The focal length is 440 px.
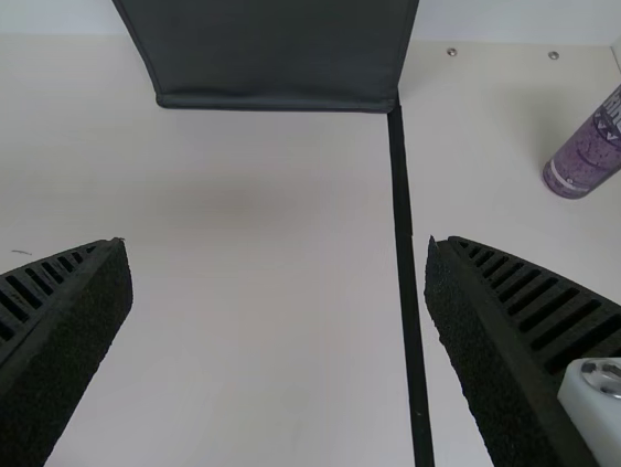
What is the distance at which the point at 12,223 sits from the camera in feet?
1.550

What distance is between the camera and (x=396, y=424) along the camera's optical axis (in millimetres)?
398

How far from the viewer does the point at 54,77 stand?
0.555 meters

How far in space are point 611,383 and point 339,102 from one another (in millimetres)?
504

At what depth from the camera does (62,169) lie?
1.640ft

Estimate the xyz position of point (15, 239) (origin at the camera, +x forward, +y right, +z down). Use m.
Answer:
(0.465, -0.319, 0.006)

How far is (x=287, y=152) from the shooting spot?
513 mm

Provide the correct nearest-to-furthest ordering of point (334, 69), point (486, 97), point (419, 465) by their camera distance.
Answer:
1. point (419, 465)
2. point (334, 69)
3. point (486, 97)

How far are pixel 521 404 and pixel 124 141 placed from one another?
53.5 centimetres

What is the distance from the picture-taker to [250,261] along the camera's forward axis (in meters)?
0.458

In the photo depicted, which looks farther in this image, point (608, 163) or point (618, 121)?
point (608, 163)

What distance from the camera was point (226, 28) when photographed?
437mm

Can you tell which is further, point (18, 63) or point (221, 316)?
point (18, 63)

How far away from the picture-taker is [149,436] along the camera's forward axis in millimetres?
391

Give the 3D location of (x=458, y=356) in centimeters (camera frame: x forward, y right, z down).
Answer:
(9.6, 3.3, 2.7)

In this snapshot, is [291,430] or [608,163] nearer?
[291,430]

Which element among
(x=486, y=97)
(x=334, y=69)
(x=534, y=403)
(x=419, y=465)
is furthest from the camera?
(x=486, y=97)

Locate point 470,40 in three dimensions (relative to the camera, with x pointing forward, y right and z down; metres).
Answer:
(0.589, 0.221, -0.267)

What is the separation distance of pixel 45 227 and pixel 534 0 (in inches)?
25.34

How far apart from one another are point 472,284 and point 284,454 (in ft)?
1.157

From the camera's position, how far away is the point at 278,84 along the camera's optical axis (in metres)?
0.510

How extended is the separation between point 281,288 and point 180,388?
0.134 metres

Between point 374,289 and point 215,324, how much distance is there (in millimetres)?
164
